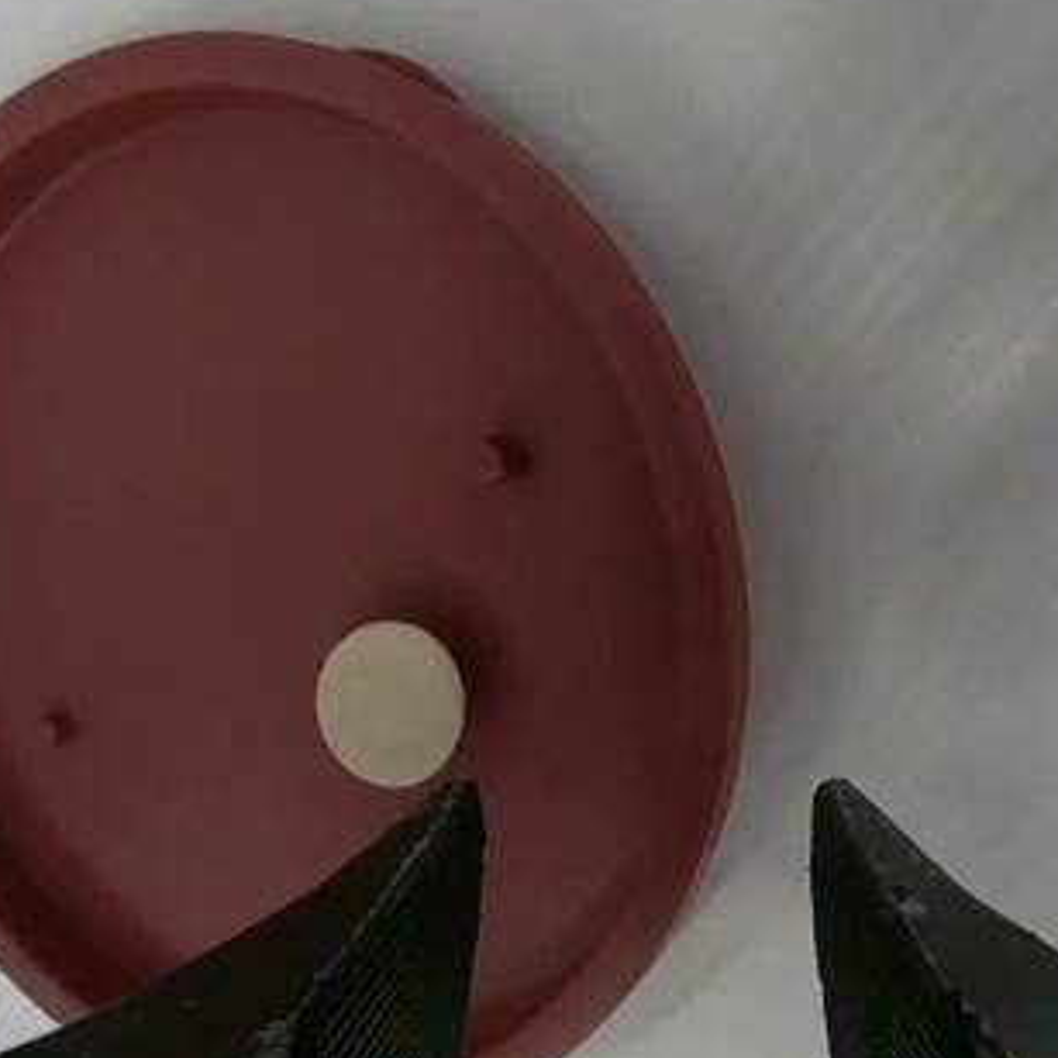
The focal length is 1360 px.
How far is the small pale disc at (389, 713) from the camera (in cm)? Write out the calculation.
True size ~ 2.2 cm
Endpoints: (389, 622), (389, 790)
Apparent size = 790 - 622 = 168 px
Depth = focal length * true size / apparent size = 1360 * 2.2 / 168 = 17.8 cm
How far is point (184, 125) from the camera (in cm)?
17.3
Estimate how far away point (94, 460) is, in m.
0.19
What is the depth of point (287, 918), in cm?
10.3
